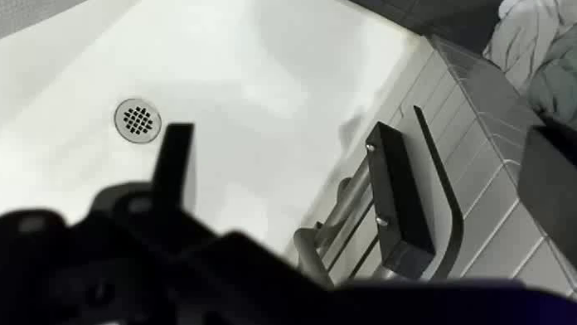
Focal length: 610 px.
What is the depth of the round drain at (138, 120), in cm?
152.5
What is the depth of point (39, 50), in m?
1.466
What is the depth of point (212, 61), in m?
1.395
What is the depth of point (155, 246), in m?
0.103
